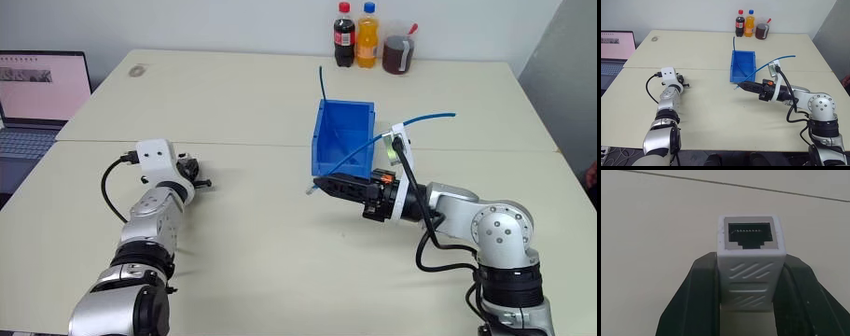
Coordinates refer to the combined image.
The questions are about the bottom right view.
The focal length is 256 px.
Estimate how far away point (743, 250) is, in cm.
7.6
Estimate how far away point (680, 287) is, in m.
0.071
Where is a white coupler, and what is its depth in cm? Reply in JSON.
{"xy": [749, 254], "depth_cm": 7.5}
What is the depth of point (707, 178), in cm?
14.9
